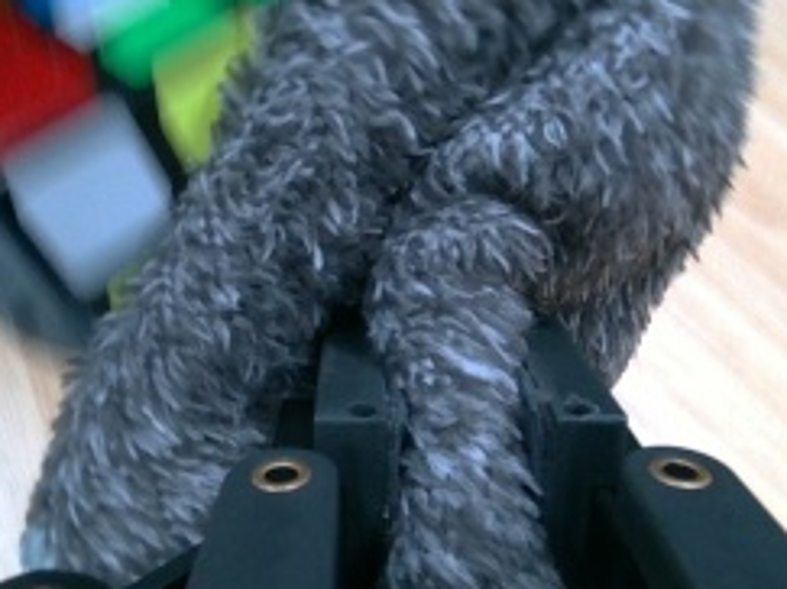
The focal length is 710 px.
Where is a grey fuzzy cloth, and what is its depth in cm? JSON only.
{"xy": [471, 166], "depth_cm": 8.8}
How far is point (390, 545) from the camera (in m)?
0.076
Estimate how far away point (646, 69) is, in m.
0.087
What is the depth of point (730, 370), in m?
0.234
